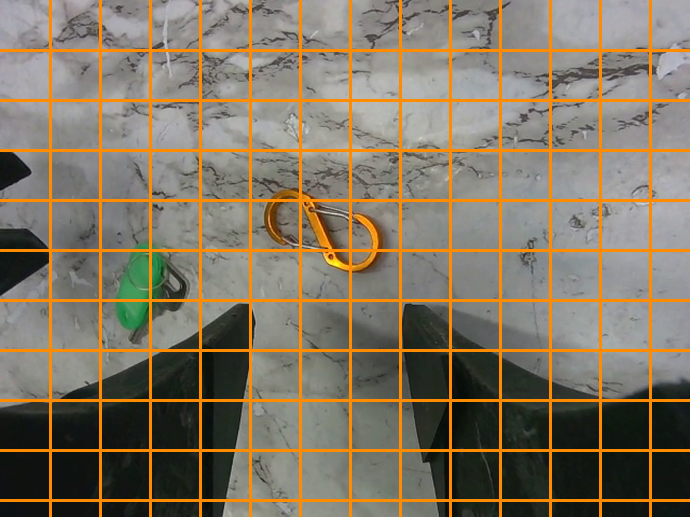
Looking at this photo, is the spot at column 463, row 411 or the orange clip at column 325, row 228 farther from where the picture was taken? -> orange clip at column 325, row 228
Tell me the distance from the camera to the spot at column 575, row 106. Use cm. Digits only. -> 12.9
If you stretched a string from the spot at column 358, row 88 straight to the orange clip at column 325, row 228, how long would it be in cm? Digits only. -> 5.3
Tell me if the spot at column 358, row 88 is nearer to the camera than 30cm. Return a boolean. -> True
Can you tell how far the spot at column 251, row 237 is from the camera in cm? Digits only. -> 18.2
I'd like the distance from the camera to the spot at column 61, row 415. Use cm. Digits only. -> 4.8
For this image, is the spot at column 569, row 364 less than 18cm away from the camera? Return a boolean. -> True
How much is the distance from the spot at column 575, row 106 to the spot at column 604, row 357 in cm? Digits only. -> 7.8
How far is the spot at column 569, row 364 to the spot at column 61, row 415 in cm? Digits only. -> 13.8
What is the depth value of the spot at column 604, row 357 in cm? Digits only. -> 13.2
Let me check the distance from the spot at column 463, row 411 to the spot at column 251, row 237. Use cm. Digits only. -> 12.5
